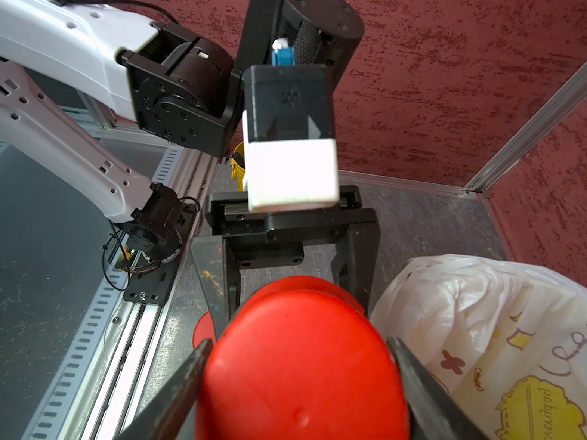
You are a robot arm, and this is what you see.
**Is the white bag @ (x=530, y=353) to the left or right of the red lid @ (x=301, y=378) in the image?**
right

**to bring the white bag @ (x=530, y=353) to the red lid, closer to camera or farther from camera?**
closer

